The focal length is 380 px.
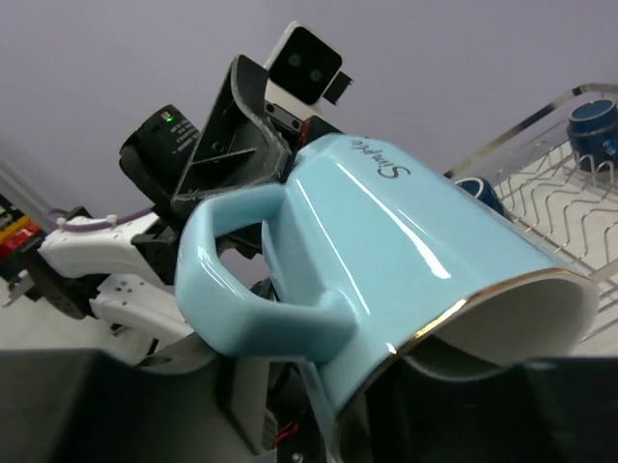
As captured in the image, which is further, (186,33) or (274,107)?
(186,33)

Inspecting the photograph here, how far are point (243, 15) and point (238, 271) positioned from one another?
0.458m

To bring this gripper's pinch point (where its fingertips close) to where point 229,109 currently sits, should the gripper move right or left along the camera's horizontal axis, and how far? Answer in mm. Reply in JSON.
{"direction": "left", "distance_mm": 45}

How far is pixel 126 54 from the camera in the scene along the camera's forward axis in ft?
1.940

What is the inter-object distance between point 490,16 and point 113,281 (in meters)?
0.686

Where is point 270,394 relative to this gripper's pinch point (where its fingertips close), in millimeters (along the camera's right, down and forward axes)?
(-60, 192, 355)

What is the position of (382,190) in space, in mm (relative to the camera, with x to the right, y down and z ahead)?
(19, -14, 110)

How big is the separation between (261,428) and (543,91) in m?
0.750

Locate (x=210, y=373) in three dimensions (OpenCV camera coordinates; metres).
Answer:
(-0.019, 0.024, 0.066)

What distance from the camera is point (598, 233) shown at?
1.529 feet

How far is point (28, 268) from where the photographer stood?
0.449 m

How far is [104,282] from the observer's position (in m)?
0.483

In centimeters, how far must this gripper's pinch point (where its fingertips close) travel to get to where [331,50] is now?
17.7

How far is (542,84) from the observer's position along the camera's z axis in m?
0.651

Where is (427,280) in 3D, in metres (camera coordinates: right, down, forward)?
(0.026, 0.010, 0.090)

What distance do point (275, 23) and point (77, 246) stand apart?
1.420 ft

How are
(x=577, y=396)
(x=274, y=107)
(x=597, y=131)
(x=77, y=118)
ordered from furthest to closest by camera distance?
1. (x=77, y=118)
2. (x=597, y=131)
3. (x=274, y=107)
4. (x=577, y=396)

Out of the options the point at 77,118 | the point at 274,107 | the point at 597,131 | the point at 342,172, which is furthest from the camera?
the point at 77,118

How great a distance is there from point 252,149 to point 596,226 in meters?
0.492

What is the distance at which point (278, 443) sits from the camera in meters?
0.504

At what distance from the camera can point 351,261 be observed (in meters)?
0.105

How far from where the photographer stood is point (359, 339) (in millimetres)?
89

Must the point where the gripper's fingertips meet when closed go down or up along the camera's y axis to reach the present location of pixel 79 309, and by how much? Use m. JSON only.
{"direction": "down", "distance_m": 0.073}

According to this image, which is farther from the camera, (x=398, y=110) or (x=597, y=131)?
(x=398, y=110)

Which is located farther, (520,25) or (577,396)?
(520,25)

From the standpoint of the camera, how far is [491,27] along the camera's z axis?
60.6cm

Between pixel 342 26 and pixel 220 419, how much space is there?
2.103ft
